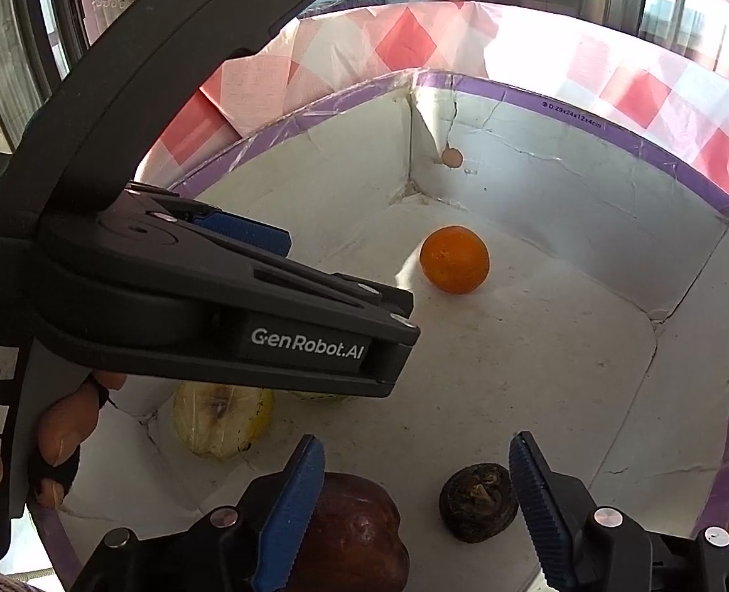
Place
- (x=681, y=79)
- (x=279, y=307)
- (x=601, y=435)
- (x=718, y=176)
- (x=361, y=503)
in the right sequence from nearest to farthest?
(x=279, y=307) < (x=361, y=503) < (x=601, y=435) < (x=681, y=79) < (x=718, y=176)

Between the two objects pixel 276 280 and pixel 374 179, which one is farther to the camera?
pixel 374 179

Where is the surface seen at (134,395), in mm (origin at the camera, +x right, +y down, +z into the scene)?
(-152, 57, 214)

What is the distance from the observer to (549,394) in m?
0.204

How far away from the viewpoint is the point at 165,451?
211mm

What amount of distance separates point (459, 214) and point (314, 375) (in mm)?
257

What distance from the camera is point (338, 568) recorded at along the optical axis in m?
0.114

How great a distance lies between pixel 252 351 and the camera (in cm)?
7.5

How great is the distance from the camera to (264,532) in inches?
2.74

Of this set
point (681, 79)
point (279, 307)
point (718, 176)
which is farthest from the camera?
point (718, 176)

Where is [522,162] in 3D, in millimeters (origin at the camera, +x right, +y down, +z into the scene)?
(108, -98, 249)

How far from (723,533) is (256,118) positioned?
27.1cm

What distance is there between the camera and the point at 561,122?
210 mm

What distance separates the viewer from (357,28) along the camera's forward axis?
23.8cm

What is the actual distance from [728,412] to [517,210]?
0.219 metres

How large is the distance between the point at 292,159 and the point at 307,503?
202mm

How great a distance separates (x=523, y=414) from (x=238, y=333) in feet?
0.591

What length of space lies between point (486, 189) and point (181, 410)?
0.859 feet

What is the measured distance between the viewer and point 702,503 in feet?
0.220

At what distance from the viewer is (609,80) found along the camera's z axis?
277 mm

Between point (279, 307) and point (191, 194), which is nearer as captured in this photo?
point (279, 307)

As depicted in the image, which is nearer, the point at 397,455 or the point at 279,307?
the point at 279,307

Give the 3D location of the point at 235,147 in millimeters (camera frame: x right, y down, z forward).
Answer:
(-75, -87, 204)
